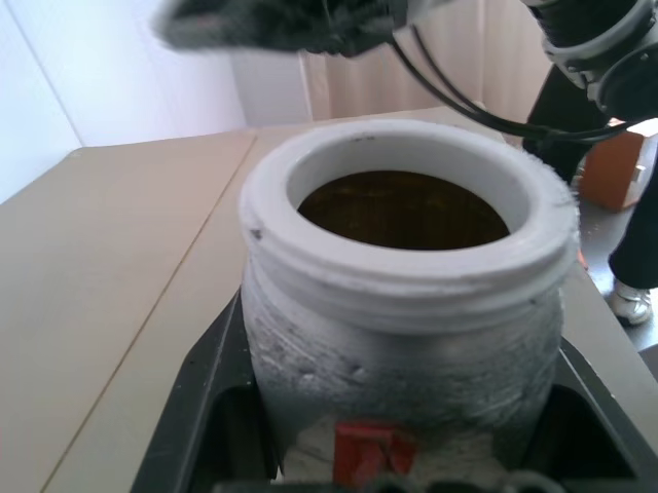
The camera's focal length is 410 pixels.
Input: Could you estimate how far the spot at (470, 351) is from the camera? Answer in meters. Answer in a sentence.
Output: From the lens, the spot at (470, 351) is about 0.053 m away.
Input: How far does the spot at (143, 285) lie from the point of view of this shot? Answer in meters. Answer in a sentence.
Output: The spot at (143, 285) sits 0.364 m from the camera.
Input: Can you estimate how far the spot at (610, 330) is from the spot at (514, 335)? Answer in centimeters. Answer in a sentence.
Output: The estimated distance from the spot at (610, 330) to the spot at (514, 335) is 26.1 cm.
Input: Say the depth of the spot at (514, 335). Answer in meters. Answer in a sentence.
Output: The depth of the spot at (514, 335) is 0.054 m.
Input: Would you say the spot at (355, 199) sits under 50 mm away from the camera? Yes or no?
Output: no
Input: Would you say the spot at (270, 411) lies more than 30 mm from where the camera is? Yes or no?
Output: yes
